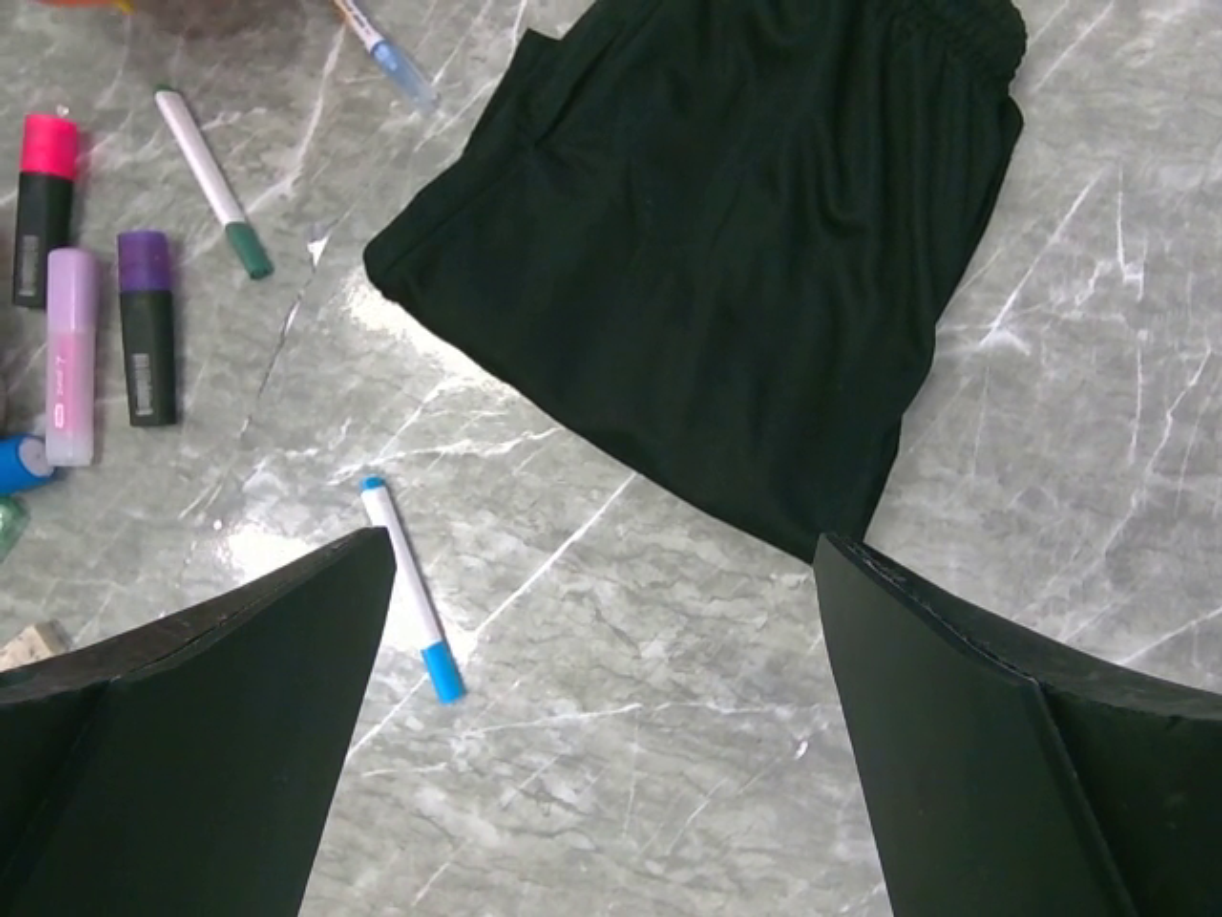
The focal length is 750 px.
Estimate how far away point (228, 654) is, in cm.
9.0
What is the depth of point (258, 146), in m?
0.41
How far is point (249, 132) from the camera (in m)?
0.41
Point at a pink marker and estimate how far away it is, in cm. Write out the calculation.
Location: (69, 266)
Edges: (70, 465), (73, 249)
Apparent size = √((73 − 70)² + (465 − 249)²) = 216 px
Actual size ≈ 11.7 cm
Distance from the camera = focal length × actual size ÷ apparent size = 750 × 11.7 ÷ 216 = 40.6 cm
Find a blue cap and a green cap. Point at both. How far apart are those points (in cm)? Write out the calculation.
Blue cap: pixel (440, 660), depth ≈ 38.5 cm
Green cap: pixel (239, 234), depth ≈ 40.5 cm
Difference across the image ≈ 25.2 cm
Depth difference = 40.5 − 38.5 = 2.0 cm
Total distance = √(difference across the image² + depth difference²) = √(25.2² + 2.0²) = 25.3 cm
